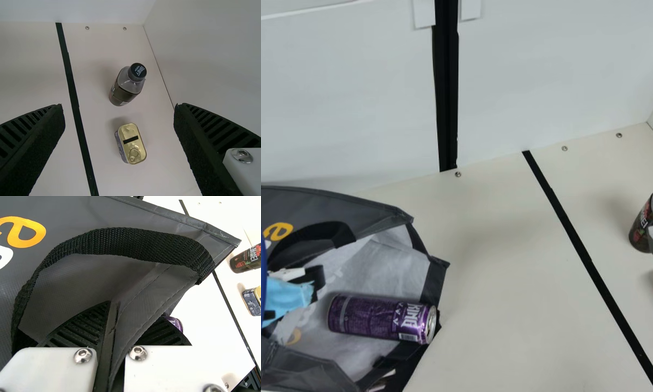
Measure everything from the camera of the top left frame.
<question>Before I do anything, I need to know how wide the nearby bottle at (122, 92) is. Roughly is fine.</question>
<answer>The nearby bottle at (122, 92): about 66 millimeters.</answer>
